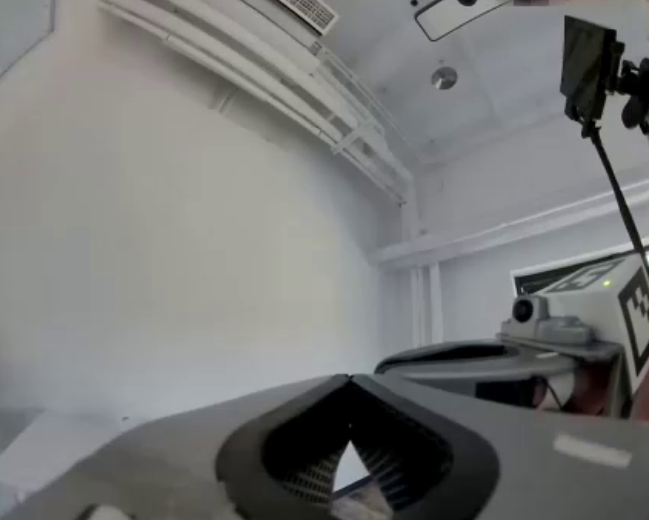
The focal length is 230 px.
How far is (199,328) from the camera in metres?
1.134

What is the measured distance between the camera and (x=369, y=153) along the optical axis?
1.977 m

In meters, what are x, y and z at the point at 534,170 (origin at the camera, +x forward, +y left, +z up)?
(1.558, -1.902, 0.816)

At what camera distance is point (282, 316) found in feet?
4.892

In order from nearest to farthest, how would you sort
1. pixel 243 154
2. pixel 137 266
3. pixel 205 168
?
1. pixel 137 266
2. pixel 205 168
3. pixel 243 154

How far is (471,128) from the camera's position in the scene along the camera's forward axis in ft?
6.489

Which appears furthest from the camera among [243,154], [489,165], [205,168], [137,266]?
[489,165]

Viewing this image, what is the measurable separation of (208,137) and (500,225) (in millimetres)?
2147

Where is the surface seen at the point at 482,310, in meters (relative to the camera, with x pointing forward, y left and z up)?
(1.697, -1.324, -0.434)

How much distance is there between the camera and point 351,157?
1910 millimetres

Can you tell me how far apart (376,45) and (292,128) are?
1006 mm

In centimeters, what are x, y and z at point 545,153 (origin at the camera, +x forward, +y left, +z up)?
(149.9, -203.6, 98.9)

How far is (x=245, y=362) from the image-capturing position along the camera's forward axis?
1258mm

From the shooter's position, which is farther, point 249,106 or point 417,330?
point 417,330

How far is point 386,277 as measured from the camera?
2.388 meters

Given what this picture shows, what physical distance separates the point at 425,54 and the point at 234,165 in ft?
5.907

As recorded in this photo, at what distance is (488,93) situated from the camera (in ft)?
5.200

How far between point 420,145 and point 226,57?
2088mm

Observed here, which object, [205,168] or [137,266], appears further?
[205,168]

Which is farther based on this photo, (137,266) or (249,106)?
(249,106)

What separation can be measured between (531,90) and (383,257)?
2.221 metres

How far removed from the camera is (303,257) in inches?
67.28

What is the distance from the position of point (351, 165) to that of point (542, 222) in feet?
6.177
